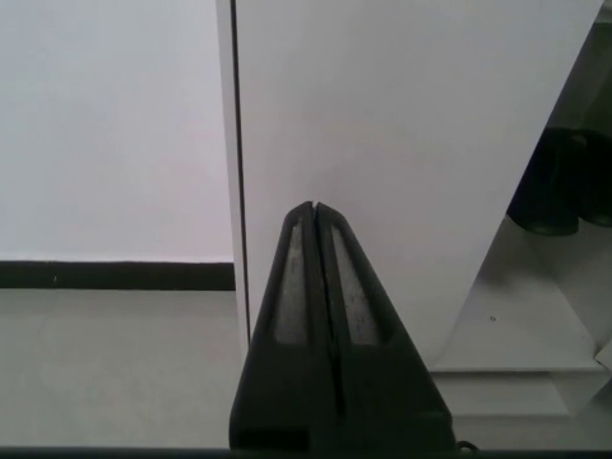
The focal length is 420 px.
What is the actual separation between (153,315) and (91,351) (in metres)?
0.12

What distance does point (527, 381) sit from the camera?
27.91 inches

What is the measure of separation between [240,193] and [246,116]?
0.224 ft

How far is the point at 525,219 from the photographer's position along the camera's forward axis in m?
0.47

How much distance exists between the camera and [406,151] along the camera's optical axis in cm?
35.4

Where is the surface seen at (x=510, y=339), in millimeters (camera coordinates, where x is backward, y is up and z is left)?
(-624, -160, -295)

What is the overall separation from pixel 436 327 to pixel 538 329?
0.745ft

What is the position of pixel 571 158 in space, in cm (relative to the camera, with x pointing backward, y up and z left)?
(-55.1, 8.9, -33.4)

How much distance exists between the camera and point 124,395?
658 mm

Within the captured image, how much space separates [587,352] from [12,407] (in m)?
0.87

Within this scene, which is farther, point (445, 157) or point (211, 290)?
point (211, 290)

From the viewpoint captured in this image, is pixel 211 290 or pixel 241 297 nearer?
pixel 241 297

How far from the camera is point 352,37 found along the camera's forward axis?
0.959ft

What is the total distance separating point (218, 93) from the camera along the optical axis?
595 millimetres

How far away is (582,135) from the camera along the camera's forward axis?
0.58 m

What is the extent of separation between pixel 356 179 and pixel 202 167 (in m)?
0.37

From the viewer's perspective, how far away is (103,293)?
0.81 metres

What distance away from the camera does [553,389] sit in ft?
2.31

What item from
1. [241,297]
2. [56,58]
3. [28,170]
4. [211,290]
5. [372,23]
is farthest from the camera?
[211,290]

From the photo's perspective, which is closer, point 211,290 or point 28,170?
point 28,170

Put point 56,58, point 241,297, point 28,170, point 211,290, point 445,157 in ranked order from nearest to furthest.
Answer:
point 445,157, point 241,297, point 56,58, point 28,170, point 211,290

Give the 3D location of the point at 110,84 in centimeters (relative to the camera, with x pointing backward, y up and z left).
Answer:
(-57.6, 20.5, 27.7)

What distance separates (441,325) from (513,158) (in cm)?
22.8
